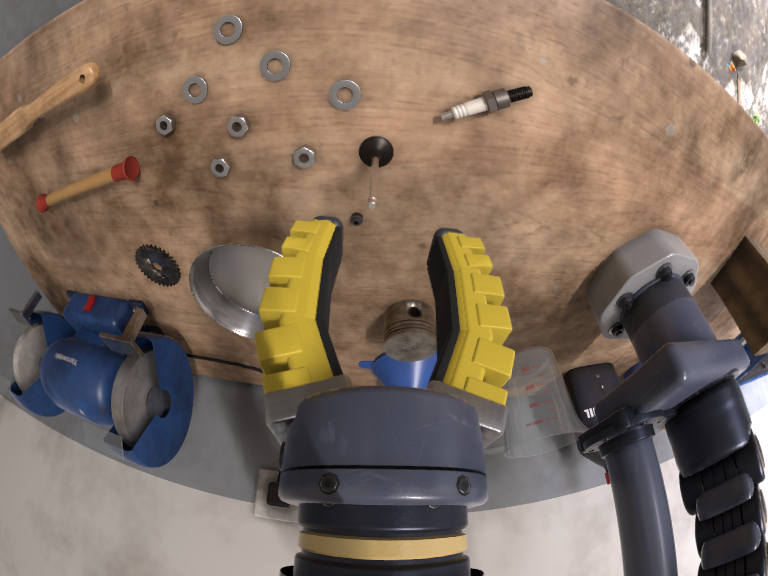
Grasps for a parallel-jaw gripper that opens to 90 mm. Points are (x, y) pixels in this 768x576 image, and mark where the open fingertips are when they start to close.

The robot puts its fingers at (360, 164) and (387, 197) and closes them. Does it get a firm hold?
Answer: Yes

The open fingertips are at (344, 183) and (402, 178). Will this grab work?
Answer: Yes

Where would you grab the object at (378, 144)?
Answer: [[353, 180], [393, 183]]

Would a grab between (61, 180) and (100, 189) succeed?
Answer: No

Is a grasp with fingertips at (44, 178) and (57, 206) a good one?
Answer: No

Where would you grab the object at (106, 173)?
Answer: [[75, 170], [88, 196]]

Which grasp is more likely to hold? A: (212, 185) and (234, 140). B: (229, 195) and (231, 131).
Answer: A

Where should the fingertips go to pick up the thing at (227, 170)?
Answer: [[207, 149], [239, 180]]

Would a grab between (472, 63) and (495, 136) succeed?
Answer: Yes

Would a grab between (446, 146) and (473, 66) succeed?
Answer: Yes

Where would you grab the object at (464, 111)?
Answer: [[474, 79], [494, 122]]

